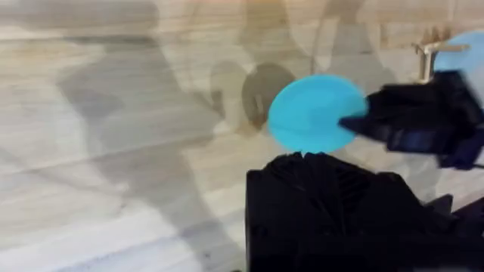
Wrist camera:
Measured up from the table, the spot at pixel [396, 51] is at 0.0 inches.
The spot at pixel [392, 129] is 6.9 inches above the table.
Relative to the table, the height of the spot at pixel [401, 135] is 7.1 inches.
